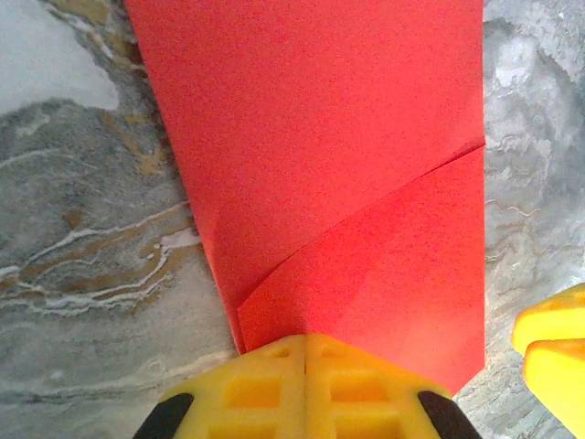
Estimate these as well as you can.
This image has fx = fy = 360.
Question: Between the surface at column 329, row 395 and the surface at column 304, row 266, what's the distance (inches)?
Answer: 1.3 inches.

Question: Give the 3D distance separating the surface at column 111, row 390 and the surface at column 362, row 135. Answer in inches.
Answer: 3.1 inches.

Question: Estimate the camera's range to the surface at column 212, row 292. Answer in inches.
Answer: 3.0 inches.

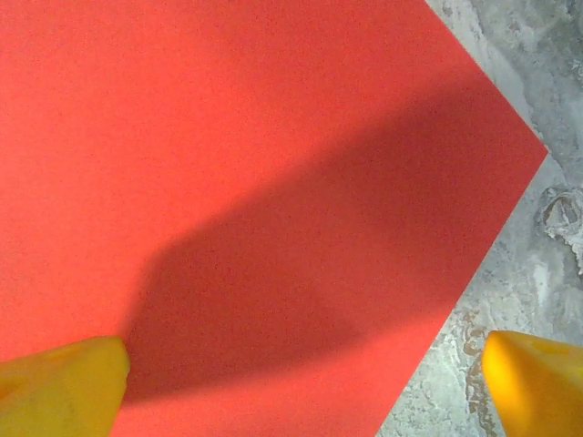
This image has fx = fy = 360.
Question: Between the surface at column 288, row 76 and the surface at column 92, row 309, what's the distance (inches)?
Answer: 3.2 inches.

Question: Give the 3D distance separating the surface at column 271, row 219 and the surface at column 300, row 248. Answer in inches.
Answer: 0.5 inches.

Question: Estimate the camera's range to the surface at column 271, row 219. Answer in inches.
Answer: 4.1 inches.

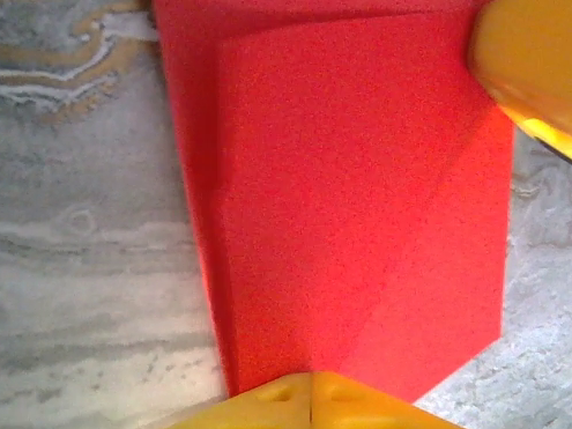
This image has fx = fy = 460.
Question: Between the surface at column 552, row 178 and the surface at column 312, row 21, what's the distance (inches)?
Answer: 4.3 inches.

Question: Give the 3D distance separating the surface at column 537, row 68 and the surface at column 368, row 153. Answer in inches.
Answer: 1.5 inches.

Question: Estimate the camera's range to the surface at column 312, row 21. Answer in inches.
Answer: 3.1 inches.

